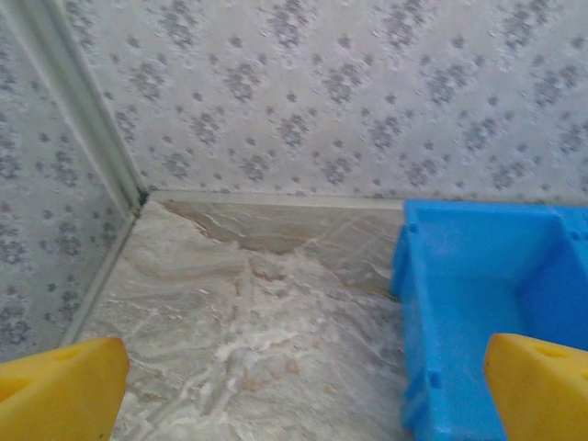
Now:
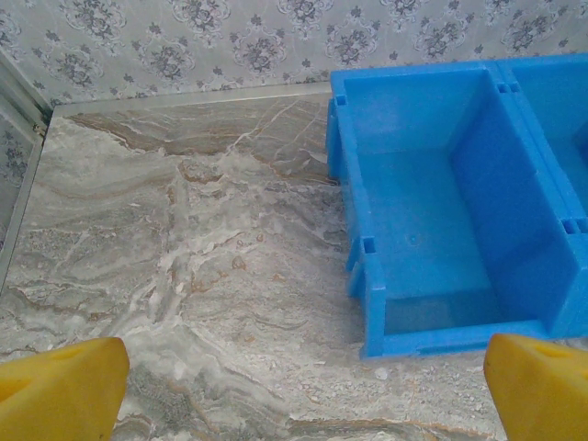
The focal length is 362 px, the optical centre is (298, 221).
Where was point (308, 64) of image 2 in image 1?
[378, 183]
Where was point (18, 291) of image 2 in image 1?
hidden
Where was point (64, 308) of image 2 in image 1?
hidden
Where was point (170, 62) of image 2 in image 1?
[256, 167]
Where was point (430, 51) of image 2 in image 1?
[496, 184]
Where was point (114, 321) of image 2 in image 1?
[163, 405]
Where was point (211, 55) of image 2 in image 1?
[293, 166]
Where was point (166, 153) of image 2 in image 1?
[239, 247]
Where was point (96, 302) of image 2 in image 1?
[151, 383]
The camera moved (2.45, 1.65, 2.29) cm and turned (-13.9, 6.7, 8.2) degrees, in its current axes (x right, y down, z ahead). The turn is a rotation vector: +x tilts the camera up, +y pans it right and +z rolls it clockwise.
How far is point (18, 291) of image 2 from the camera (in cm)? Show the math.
Match in image 1: hidden, so can't triangulate
Depth ≈ 35.2 cm
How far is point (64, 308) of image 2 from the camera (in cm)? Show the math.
Match in image 1: hidden, so can't triangulate
Depth ≈ 34.4 cm
